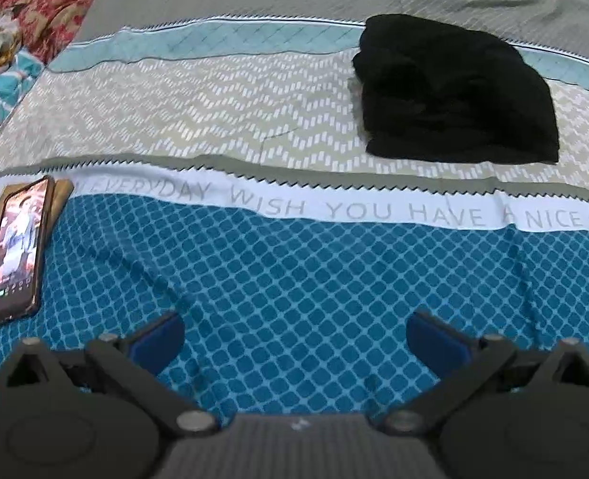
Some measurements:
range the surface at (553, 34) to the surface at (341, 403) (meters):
0.712
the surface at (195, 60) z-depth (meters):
0.506
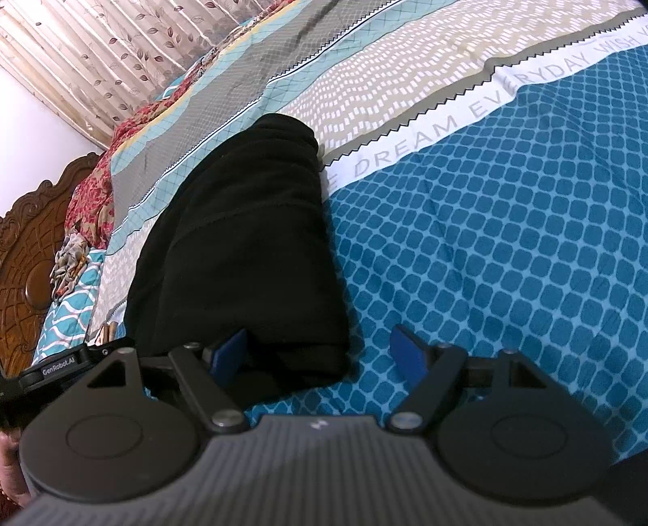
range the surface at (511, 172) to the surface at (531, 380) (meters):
0.089
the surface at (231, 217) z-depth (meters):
0.143
